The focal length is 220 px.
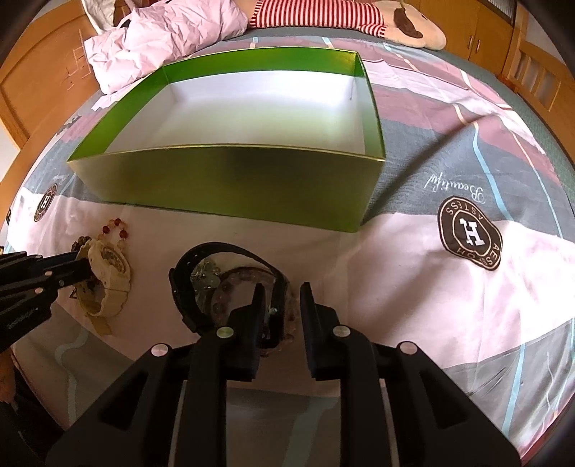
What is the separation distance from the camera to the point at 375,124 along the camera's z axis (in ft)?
0.368

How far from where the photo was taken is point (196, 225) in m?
0.170

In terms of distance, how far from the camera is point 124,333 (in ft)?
0.425

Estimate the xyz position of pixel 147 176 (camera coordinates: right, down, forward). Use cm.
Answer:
(-10.1, -4.3, 13.7)

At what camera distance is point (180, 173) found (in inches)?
5.10

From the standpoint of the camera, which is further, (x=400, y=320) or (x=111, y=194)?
(x=111, y=194)

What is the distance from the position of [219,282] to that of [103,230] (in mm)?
148

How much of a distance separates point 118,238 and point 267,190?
158 millimetres

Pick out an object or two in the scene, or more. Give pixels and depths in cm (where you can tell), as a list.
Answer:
- bedspread [467,230]: 15.1 cm
- pink quilt [165,39]
- striped plush toy [323,18]
- metal trinket [204,274]: 14.7 cm

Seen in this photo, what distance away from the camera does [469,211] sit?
0.528 feet

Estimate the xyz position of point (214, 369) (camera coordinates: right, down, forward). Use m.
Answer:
(-0.021, 0.041, 0.056)

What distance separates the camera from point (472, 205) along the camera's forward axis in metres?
0.164

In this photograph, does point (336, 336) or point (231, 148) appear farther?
point (231, 148)

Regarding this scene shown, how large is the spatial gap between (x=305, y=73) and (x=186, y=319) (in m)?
0.288

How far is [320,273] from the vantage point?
0.147m

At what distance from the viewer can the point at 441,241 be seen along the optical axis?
0.150 metres

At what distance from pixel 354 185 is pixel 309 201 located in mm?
32
